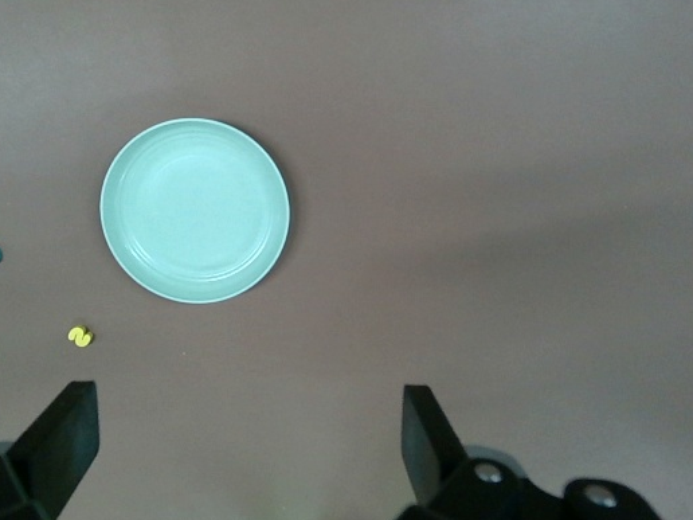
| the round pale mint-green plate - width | 0.198 metres |
